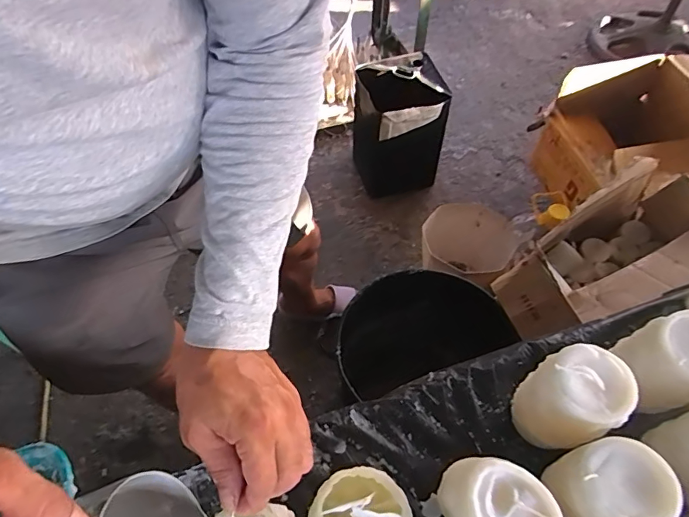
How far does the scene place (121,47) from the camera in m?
0.248

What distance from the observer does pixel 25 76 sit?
0.671 feet

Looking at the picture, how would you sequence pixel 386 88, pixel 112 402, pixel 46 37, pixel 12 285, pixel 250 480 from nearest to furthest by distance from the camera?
pixel 46 37 < pixel 250 480 < pixel 12 285 < pixel 112 402 < pixel 386 88

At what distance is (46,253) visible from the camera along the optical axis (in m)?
0.377

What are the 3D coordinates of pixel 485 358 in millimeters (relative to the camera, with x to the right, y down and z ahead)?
(142, 102, 487)

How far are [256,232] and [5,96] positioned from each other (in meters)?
0.175

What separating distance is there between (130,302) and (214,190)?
25.6cm

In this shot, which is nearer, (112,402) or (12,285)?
(12,285)

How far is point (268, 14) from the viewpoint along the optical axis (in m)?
0.302

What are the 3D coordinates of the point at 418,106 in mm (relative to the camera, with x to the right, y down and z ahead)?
(187, -396, 1221)

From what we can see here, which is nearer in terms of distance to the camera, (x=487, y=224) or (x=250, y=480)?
(x=250, y=480)

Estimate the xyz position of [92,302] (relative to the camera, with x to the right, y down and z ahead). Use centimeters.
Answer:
(-26.7, 4.7, 46.8)

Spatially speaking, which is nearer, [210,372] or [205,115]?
[210,372]

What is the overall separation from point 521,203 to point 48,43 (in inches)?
56.41

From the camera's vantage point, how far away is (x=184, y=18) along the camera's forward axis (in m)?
0.304

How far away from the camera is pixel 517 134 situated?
5.251 feet

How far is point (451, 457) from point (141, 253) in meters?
0.367

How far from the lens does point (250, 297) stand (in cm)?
34.5

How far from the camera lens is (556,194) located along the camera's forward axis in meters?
1.150

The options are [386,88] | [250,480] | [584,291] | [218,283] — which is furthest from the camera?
[386,88]

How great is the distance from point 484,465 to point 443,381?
14.6cm

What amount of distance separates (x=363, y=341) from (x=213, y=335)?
68.1 centimetres

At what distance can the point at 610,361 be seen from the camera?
369 millimetres
